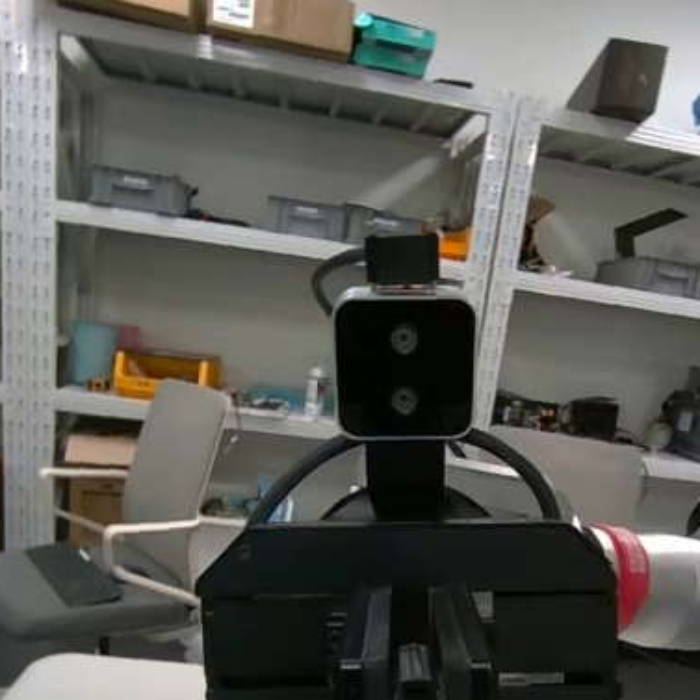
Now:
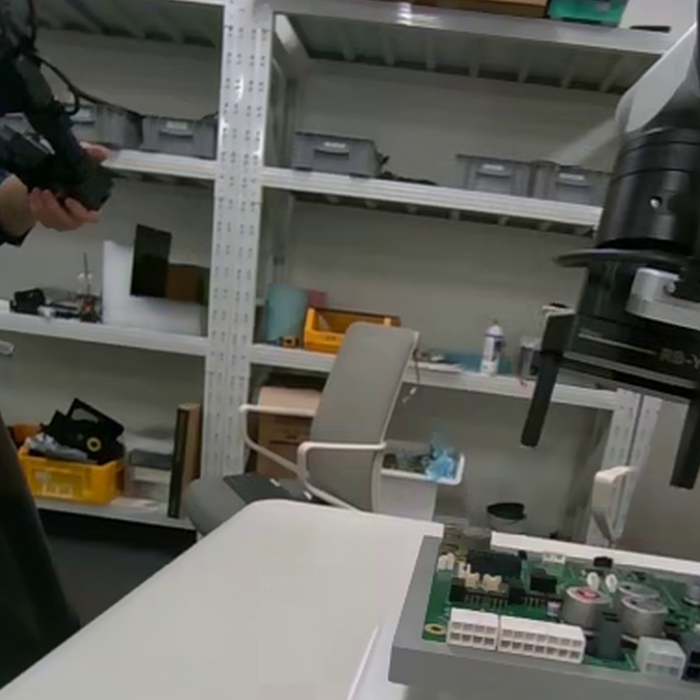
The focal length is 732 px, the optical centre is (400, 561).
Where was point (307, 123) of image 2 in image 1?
[105, 148]
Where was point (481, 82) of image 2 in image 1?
[293, 115]
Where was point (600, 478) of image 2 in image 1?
hidden
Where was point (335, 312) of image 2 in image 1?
[147, 355]
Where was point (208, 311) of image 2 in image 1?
[2, 354]
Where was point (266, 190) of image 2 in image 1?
[61, 225]
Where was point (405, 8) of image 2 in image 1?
[205, 41]
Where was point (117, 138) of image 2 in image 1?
out of view
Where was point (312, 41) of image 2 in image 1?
[107, 60]
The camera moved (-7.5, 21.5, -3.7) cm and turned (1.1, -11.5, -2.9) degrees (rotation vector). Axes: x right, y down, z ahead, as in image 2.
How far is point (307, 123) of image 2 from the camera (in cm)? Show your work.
In image 1: (105, 148)
Lens distortion: small
Without the rotation = (105, 148) rotated by (-1.1, 11.5, 2.9) degrees = (286, 178)
Parallax in y = 178 - 123 = 55 px
Pixels from centre = 178 - 561 = -383 px
Depth = (focal length · move down - pixels from centre · move ahead) / parallax = (732 · 21.5 - (-383) · (-3.7)) / 55 = (15738 - 1417.1) / 55 = 14320.9 / 55 = 260.4 cm
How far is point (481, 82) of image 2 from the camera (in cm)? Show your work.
In image 1: (293, 115)
Lens distortion: too large to triangulate
Depth by eye ≈ 255.5 cm
